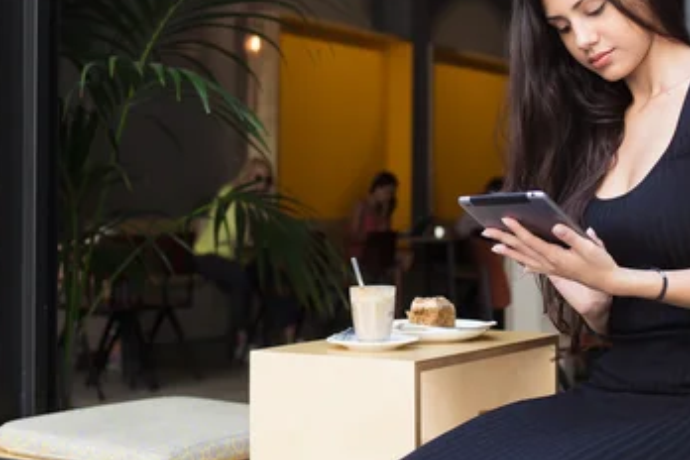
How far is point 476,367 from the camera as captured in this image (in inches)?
80.6

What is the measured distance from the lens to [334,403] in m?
1.99

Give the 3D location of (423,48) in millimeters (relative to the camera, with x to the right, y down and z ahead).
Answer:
(770, -1788, 12270)

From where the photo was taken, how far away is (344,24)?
11.3 m

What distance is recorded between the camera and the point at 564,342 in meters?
5.75

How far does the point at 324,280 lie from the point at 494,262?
3.41 metres

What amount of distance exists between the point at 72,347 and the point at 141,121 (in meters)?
6.33

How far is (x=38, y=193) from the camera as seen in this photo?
2855 mm

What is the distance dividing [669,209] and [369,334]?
1.73 ft

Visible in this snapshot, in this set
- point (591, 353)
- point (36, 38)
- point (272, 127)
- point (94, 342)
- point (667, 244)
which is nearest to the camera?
point (667, 244)

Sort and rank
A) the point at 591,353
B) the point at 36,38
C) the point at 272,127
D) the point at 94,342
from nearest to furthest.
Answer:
the point at 36,38 < the point at 591,353 < the point at 94,342 < the point at 272,127

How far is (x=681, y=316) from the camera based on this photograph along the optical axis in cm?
181

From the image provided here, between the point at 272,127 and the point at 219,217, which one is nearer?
the point at 219,217

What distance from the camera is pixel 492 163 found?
1453cm

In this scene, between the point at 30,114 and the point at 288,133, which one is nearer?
the point at 30,114

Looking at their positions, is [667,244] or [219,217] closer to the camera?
[667,244]

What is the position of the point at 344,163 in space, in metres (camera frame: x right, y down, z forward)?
(-0.01, -0.64, 12.00)

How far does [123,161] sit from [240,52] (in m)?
1.46

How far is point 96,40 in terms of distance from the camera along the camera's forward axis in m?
3.14

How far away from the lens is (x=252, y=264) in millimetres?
8249

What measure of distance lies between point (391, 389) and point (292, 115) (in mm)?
9568

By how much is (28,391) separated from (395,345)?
1.18m

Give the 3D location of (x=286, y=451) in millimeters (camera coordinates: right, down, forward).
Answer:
(-94, 360, 2069)
